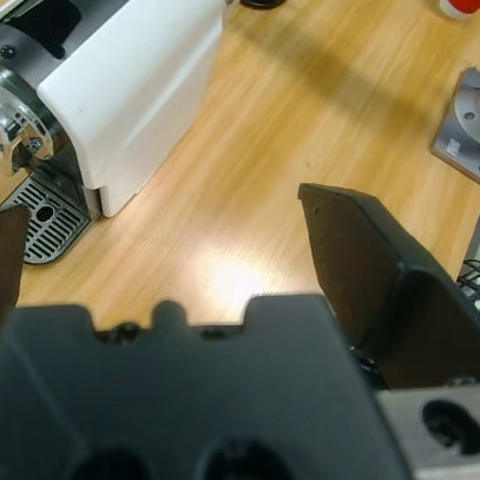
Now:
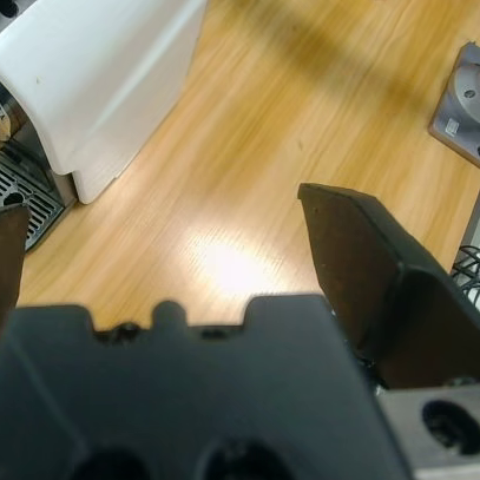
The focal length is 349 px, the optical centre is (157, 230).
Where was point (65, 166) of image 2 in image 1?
[95, 182]
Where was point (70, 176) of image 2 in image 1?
[97, 191]
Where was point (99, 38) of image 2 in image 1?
[129, 73]
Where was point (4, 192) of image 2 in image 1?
[36, 206]
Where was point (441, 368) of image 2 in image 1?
on the gripper
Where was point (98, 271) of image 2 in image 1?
[119, 279]
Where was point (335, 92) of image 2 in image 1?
[340, 115]
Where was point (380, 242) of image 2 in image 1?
on the gripper
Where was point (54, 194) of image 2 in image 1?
[82, 207]
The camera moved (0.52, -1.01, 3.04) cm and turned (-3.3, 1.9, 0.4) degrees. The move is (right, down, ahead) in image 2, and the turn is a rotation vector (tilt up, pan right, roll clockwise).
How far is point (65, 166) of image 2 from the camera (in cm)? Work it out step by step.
Match in image 1: (95, 182)
Lens distortion: small
With the camera's turn undone = (95, 182) rotated by (3.3, -1.9, -0.4) degrees = (82, 161)
Disparity in x = 82 - 65 = 17 px
Pixels from centre = 82 - 157 = -75 px
Depth = (focal length * move right - pixels from centre * move ahead) / disparity = (349 * 0.52 - (-75) * 3.04) / 17 = (181.48 - (-228)) / 17 = 409.48 / 17 = 24.1 cm
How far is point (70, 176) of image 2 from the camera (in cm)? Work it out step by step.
Match in image 1: (97, 191)
Lens distortion: small
With the camera's turn undone = (97, 191) rotated by (3.3, -1.9, -0.4) degrees = (84, 171)
Disparity in x = 84 - 70 = 14 px
Pixels from centre = 84 - 157 = -73 px
Depth = (focal length * move right - pixels from centre * move ahead) / disparity = (349 * 0.52 - (-73) * 3.04) / 14 = (181.48 - (-221.92)) / 14 = 403.4 / 14 = 28.8 cm
